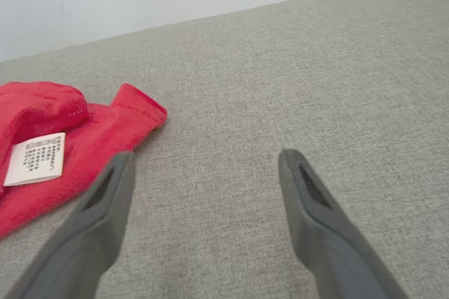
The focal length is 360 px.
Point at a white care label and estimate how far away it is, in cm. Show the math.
Pixel: (34, 165)
Opposite edges: (9, 163), (62, 155)
Apparent span = √((62 - 9)² + (163 - 155)²) = 54 px
Physical span ≈ 3.0 cm
Distance = focal length · physical span / apparent span = 360 · 3.0 / 54 = 20.0 cm
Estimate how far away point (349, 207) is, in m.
0.168
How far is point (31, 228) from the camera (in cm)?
18.6
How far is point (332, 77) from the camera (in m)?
0.249
